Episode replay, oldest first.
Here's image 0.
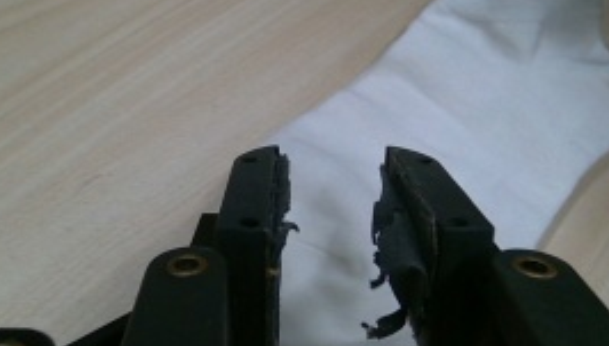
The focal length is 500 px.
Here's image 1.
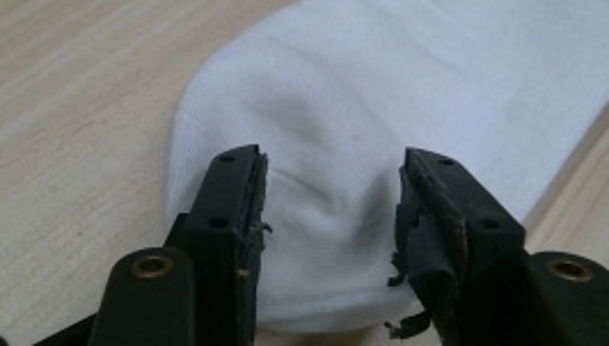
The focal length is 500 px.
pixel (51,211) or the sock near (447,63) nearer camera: Pixel (51,211).
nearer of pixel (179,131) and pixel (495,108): Pixel (179,131).
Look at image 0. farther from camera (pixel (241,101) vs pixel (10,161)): Pixel (241,101).
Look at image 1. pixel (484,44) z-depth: 14.5 cm.
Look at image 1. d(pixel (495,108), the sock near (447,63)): 1.8 cm.
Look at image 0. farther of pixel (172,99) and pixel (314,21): Pixel (314,21).
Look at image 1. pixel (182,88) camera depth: 13.1 cm.
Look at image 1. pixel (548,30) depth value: 15.6 cm.
